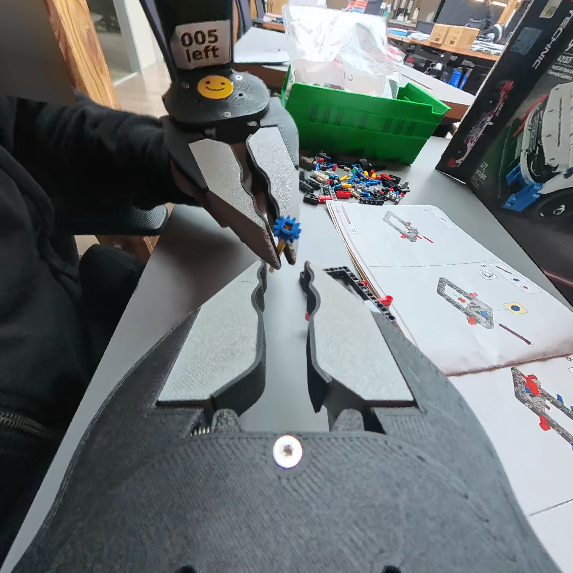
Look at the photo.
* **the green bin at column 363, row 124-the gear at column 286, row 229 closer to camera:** gear
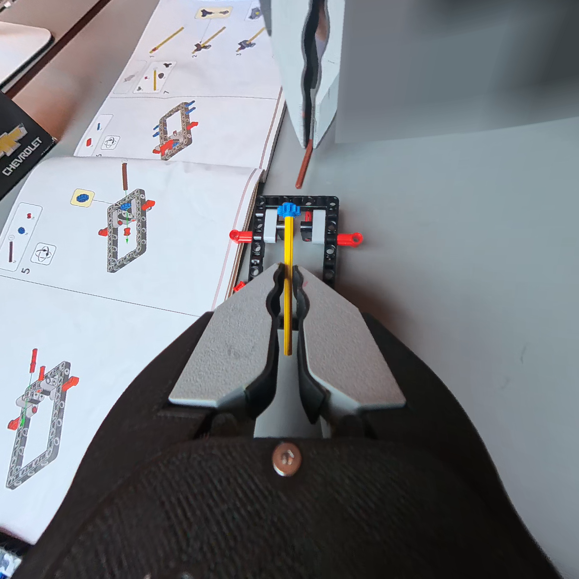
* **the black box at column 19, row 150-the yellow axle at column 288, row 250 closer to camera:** yellow axle
